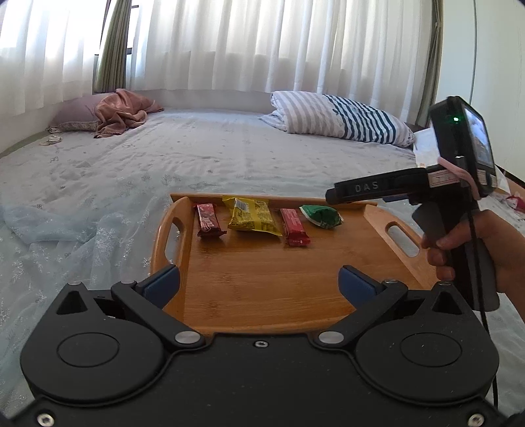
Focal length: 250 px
Input: Suppose the wooden tray at <262, 289> doesn't move. Would the striped pillow at <341, 118> have to travel farther from the camera or closer to the camera to reach it?
a) closer
b) farther
Output: a
Input: In the wrist camera image, does the sheer snowflake cloth at <65, 236> need to be moved right or left to be at the green packet at <321, 215>?
a) left
b) right
Output: b
Input: If the robot picked up the striped pillow at <341, 118> and set it down at the green packet at <321, 215>, would the object move farther from the camera or closer to the camera?
a) farther
b) closer
Output: b
Input: Going by the image alone, is the striped pillow at <341, 118> on the right or the left of the sheer snowflake cloth at <65, 236>?
a) left
b) right
Output: b
